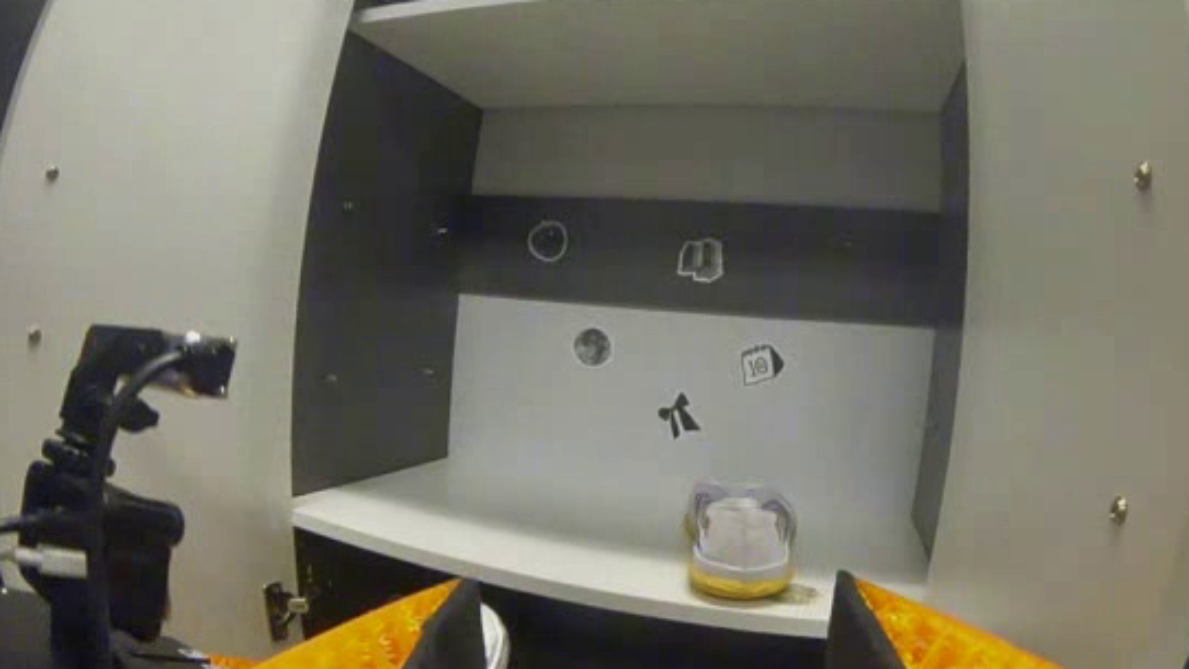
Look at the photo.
Does the width of the shelved shoe exceed 4 centimetres? (yes/no)
Answer: yes
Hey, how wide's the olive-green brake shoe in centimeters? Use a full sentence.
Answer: I can't answer that: there isn't an olive-green brake shoe in the photo.
What's the camera's distance to the cabinet at x=659, y=40 in centimeters? Tell me briefly.
Answer: About 52.5 centimetres.
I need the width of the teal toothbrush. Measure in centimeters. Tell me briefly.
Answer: I don't see any teal toothbrush in this image.
